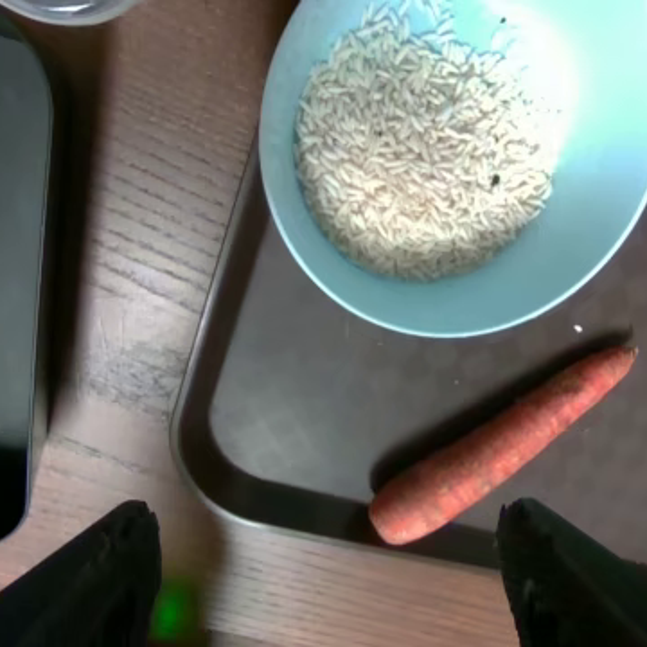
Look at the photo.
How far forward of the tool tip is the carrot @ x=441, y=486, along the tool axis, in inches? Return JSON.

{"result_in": 4.6}

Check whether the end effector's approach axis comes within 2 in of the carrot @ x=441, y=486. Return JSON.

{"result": false}

